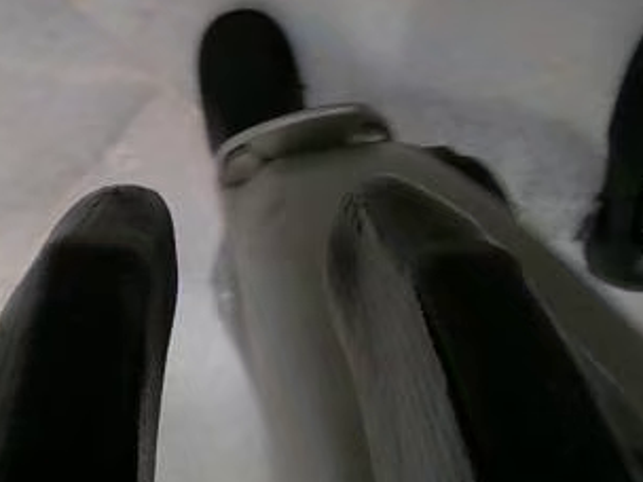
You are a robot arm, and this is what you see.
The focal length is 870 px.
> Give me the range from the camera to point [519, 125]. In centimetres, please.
63.8
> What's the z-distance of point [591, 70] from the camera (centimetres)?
63.1
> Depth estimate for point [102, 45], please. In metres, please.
0.590
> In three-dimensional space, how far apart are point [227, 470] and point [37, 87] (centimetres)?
33.4
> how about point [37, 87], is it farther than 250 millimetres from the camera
yes
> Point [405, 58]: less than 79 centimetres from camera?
yes
